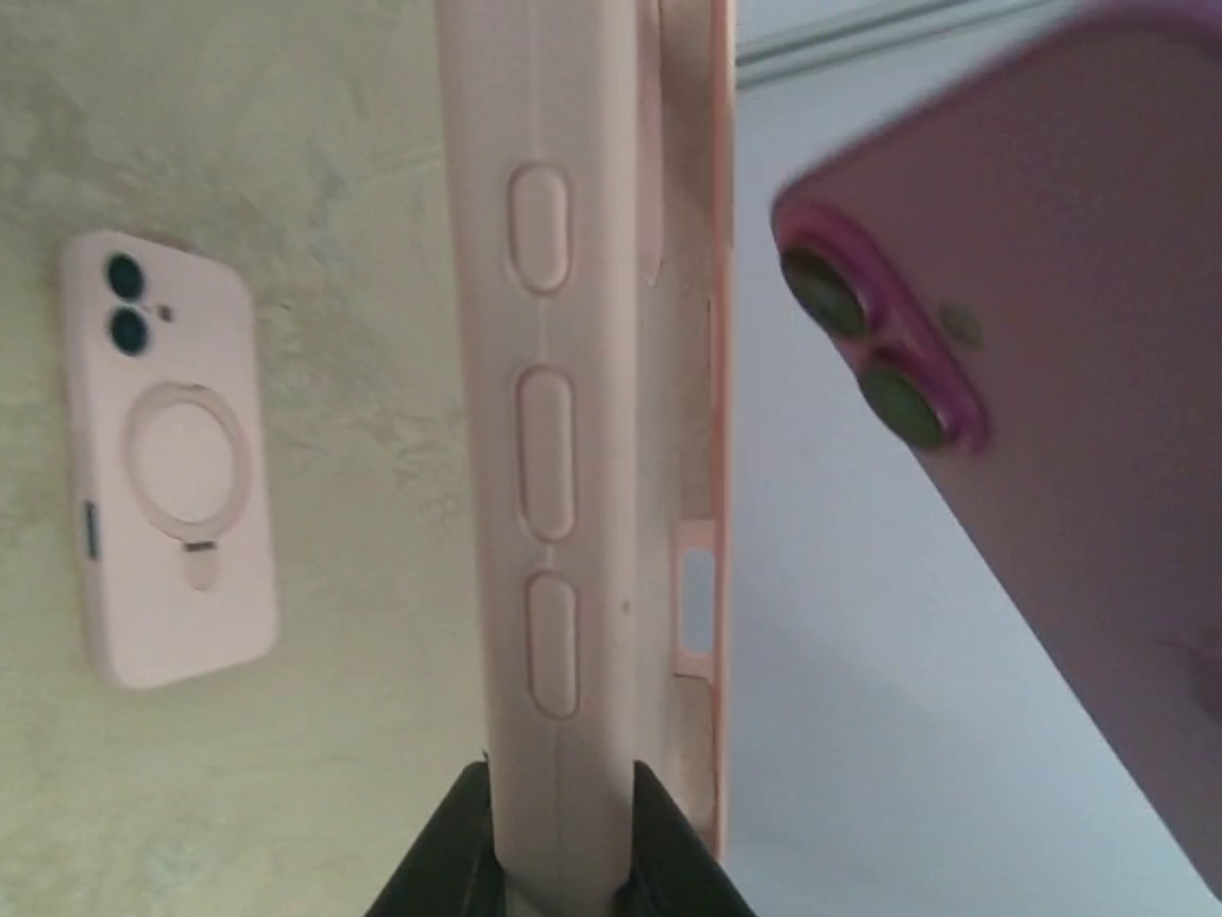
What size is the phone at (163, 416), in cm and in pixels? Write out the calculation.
Actual span ≈ 14.8 cm
Edges: (149, 242), (186, 676)
Span in pixels = √((186 − 149)² + (676 − 242)²) = 436 px
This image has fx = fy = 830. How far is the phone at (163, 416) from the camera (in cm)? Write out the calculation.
Distance from the camera = focal length × actual span ÷ span in pixels = 830 × 14.8 ÷ 436 = 28.2 cm
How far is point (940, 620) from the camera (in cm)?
69.7
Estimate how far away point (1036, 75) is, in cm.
6.3
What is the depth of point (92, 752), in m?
0.26
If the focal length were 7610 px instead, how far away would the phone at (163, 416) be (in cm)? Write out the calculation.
Distance from the camera = focal length × actual span ÷ span in pixels = 7610 × 14.8 ÷ 436 = 258.3 cm
